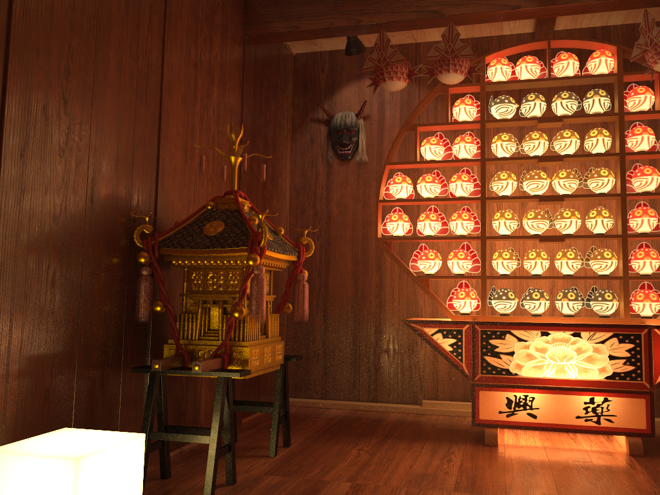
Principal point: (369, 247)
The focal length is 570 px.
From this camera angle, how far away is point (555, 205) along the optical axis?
3.70 meters

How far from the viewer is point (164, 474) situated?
227 centimetres

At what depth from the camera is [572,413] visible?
2859 millimetres

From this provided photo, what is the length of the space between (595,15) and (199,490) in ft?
11.4

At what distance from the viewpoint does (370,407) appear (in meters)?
3.73

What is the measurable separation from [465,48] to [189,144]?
1.50 m

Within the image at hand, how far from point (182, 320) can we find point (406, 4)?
6.90 ft

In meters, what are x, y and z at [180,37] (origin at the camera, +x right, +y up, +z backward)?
(-0.90, 1.00, -2.71)

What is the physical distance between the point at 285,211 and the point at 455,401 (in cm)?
173

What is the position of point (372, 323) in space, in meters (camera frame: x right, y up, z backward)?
(0.02, -0.52, -3.90)

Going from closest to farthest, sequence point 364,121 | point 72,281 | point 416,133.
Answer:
point 72,281
point 416,133
point 364,121

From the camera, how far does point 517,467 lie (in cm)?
250

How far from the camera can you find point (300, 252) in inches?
106

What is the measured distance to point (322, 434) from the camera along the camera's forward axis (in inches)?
121

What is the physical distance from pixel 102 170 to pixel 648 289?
2.66 meters

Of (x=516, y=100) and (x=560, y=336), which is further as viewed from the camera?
(x=516, y=100)

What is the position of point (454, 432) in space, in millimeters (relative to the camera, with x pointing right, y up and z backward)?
(468, -1023, -3145)

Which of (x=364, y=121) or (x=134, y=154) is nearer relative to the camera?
(x=134, y=154)

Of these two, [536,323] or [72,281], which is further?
[536,323]

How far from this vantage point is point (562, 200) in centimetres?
309

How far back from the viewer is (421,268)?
3.25 metres

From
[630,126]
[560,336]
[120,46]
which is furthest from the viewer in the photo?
[630,126]

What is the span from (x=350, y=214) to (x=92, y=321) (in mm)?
2145
